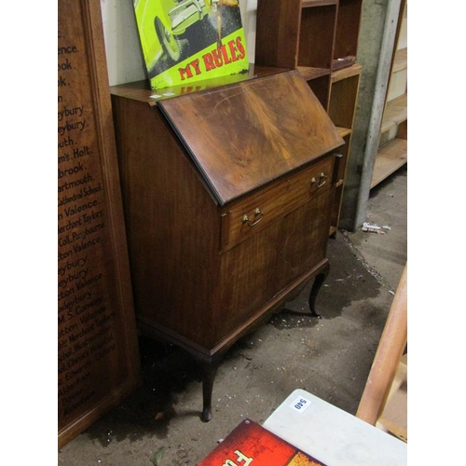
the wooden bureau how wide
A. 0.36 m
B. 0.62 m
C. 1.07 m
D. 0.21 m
B.
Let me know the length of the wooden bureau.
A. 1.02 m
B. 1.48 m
A.
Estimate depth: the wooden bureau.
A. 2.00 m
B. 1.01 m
A.
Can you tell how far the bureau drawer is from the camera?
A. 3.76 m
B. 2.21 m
B.
